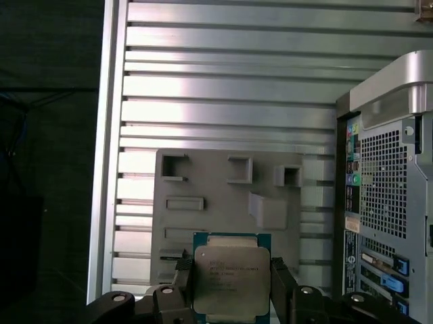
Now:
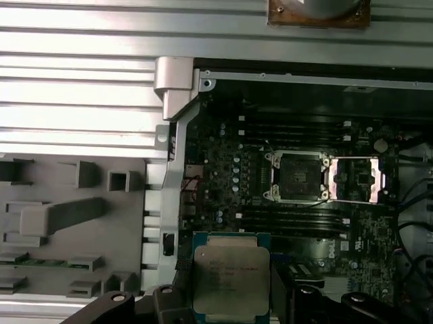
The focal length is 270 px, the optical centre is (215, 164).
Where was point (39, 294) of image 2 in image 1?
hidden
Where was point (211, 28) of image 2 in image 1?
[360, 24]
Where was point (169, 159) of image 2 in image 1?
[418, 151]
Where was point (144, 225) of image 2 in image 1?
[301, 221]
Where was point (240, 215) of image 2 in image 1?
hidden
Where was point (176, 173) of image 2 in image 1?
[426, 166]
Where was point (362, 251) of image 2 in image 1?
out of view
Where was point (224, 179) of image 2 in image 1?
hidden
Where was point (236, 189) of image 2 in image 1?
hidden
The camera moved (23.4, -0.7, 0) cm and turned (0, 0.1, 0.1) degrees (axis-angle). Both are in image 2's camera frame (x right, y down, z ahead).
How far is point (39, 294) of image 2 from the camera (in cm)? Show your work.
Match in image 1: hidden, so can't triangulate
Estimated depth ≈ 39.7 cm
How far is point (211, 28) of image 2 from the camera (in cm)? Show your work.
Match in image 1: (360, 24)
Lens distortion: small
With the camera's turn undone = (360, 24) rotated by (0, -0.1, -0.1) degrees = (359, 24)
Shift in x = 359 − 211 = 148 px
Pixels from centre = 359 − 215 = 144 px
Depth = (focal length × move right − pixels from centre × move ahead) ÷ shift = (270 × 23.4 − 144 × 0) ÷ 148 = (6318 − 0) ÷ 148 = 6318 ÷ 148 = 42.7 cm
